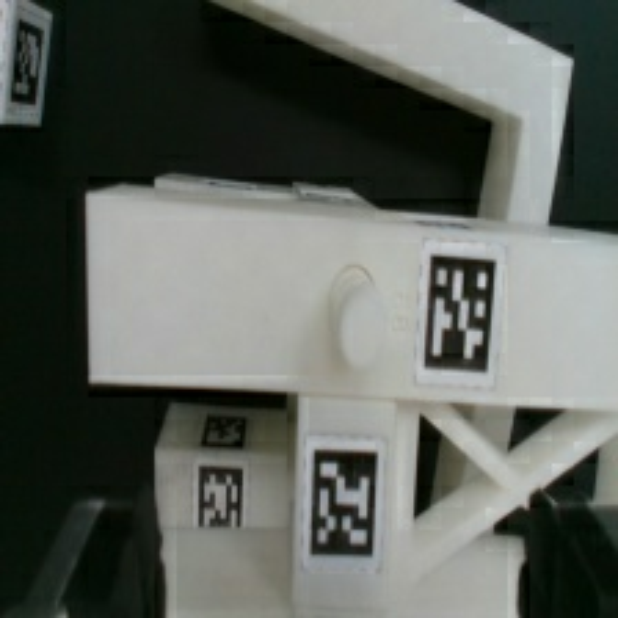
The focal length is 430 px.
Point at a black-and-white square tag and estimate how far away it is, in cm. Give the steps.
Location: (459, 307)
Edges: (421, 311), (501, 316)
Size in pixels = sqrt((501 - 421)^2 + (316 - 311)^2) = 80 px
Actual size ≈ 2.5 cm
Depth = focal length * actual size / size in pixels = 430 * 2.5 / 80 = 13.4 cm
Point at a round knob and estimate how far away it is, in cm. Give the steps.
Location: (360, 313)
Edges: (332, 318), (384, 318)
Size in pixels = 384 - 332 = 52 px
Actual size ≈ 1.4 cm
Depth = focal length * actual size / size in pixels = 430 * 1.4 / 52 = 11.6 cm
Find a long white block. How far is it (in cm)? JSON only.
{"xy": [186, 291], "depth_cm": 12.5}
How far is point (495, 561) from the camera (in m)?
0.17
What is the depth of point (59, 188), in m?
0.21
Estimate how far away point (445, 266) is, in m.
0.13
